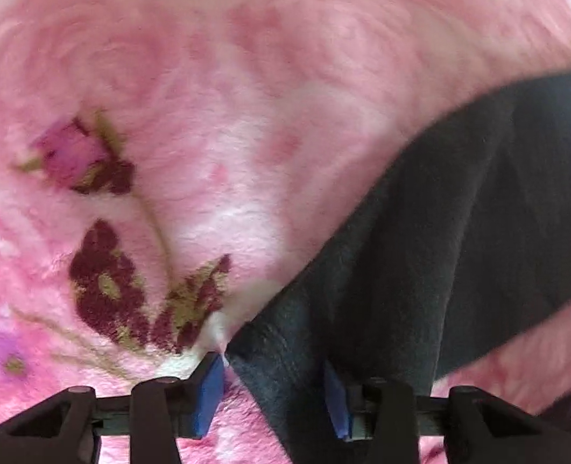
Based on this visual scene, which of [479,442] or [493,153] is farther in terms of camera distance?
[493,153]

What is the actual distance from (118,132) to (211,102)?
5.0 cm

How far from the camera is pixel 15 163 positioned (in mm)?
175

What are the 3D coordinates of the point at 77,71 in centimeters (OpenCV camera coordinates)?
(-11.9, -9.7, 19.8)

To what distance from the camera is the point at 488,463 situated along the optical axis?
57mm

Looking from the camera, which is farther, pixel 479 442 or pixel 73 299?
pixel 73 299

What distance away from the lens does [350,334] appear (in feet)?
0.514

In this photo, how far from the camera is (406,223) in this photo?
174mm

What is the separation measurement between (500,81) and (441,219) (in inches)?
5.28

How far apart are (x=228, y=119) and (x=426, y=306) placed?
0.130m

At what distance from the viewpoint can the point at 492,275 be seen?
18.1 centimetres

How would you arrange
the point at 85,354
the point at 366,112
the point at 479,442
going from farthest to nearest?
the point at 366,112
the point at 85,354
the point at 479,442

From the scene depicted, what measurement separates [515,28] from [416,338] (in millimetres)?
261

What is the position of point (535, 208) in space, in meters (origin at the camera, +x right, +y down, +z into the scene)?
(0.138, -0.017, 0.190)

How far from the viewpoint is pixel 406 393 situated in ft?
0.304

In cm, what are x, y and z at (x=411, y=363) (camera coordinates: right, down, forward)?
(5.1, 5.1, 14.8)

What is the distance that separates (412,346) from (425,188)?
0.075m

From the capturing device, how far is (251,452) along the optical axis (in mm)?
155

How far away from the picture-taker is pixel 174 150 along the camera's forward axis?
188 millimetres

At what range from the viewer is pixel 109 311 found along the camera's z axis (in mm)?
162

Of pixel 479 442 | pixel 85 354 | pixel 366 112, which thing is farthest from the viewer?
pixel 366 112

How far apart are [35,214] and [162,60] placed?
0.355ft
